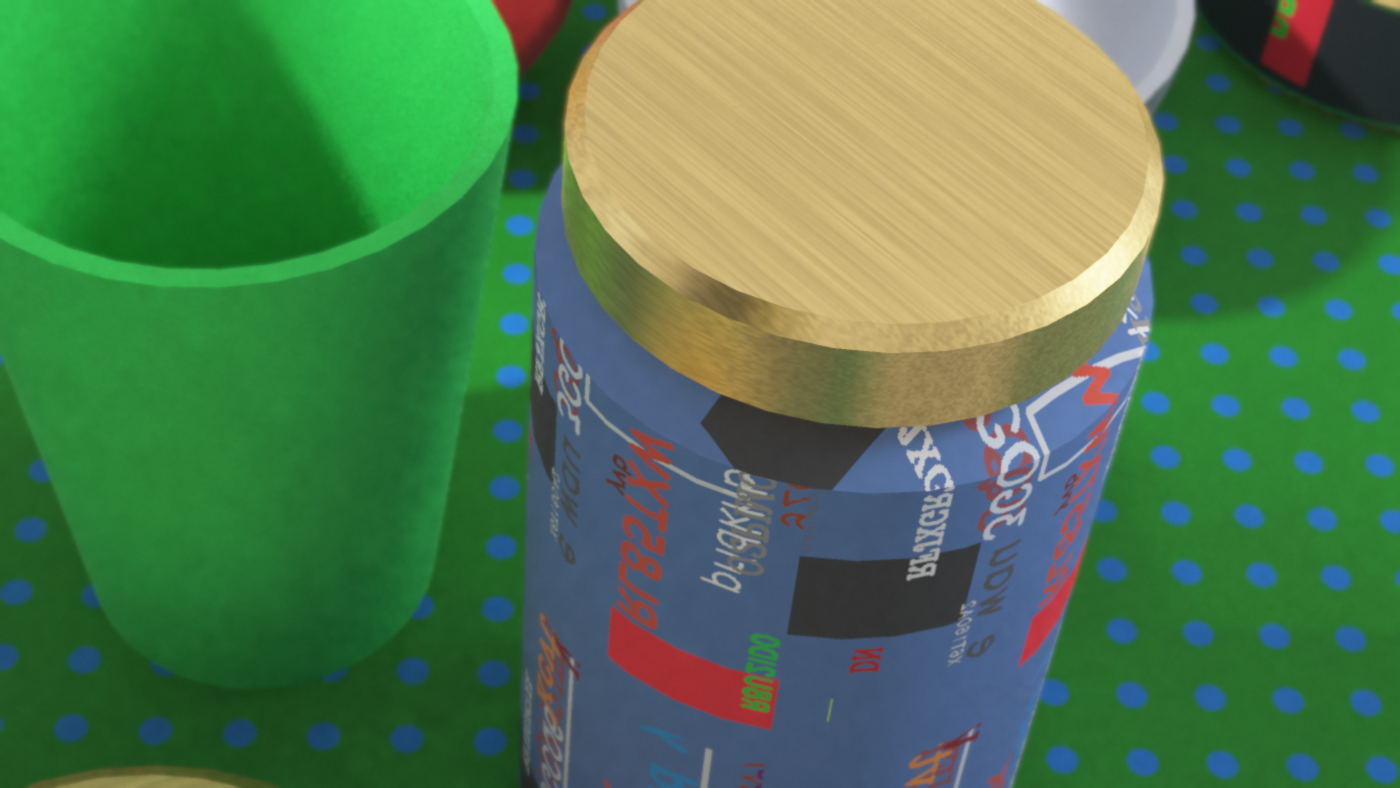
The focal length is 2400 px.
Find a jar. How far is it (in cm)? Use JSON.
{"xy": [823, 388], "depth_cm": 23.8}
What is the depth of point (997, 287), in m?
0.238
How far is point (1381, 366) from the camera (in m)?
0.420
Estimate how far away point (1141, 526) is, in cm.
39.1
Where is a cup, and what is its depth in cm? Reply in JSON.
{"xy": [258, 386], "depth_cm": 29.6}
